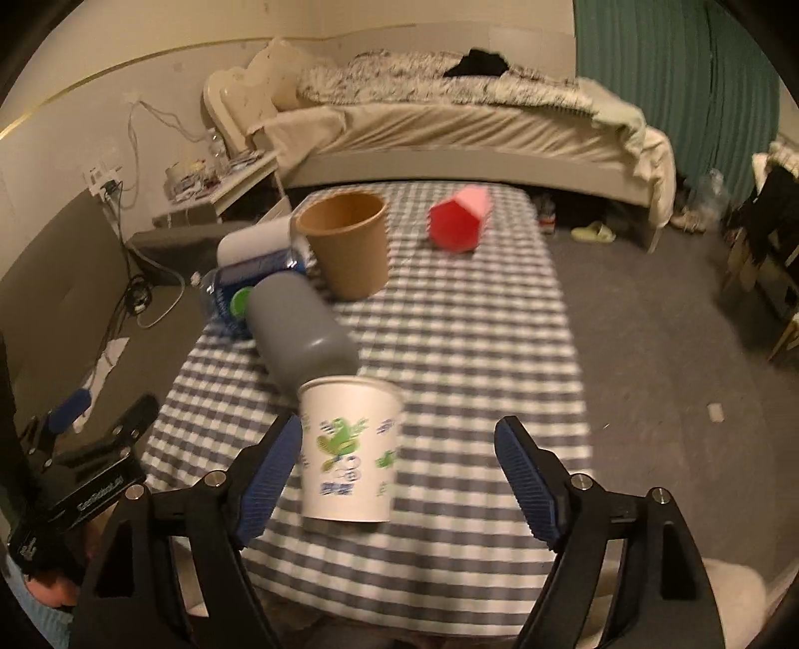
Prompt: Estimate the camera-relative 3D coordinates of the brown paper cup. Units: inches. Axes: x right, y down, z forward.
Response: (-1.9, -3.3, 9.9)

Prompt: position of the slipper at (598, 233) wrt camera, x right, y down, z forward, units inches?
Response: (37.0, -19.1, 46.6)

